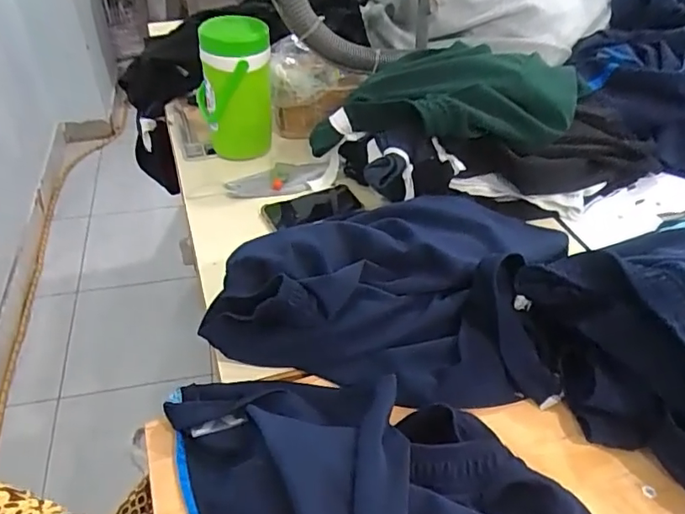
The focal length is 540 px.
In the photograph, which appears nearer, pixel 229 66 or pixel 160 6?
pixel 229 66

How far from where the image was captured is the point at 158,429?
0.55 m

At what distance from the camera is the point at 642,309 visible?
51.8cm

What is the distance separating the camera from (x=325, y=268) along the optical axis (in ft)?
2.01

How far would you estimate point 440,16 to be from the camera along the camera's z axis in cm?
113.8

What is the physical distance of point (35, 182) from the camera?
70.58 inches

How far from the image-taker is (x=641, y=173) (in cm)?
90.6

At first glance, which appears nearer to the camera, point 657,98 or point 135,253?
point 657,98

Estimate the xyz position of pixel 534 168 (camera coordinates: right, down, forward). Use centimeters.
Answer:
(28.3, -13.0, 80.9)

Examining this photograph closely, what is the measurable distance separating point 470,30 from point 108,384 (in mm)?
1251

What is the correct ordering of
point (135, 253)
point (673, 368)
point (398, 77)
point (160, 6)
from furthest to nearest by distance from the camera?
point (160, 6), point (135, 253), point (398, 77), point (673, 368)

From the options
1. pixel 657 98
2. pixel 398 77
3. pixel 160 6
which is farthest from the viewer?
pixel 160 6

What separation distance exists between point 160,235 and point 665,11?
5.245 feet

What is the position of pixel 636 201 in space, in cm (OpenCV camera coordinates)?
(47.1, -8.9, 88.1)

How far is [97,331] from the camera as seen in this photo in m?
1.59

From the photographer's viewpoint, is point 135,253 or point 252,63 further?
point 135,253

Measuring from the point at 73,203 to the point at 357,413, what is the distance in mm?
1833

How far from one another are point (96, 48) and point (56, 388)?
4.139ft

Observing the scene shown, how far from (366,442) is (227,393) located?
17.0 centimetres

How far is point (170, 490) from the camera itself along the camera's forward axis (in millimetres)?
509

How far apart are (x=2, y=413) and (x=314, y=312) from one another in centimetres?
119.2

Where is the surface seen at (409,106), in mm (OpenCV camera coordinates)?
(91, -204, 742)

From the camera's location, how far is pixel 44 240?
1.82 m
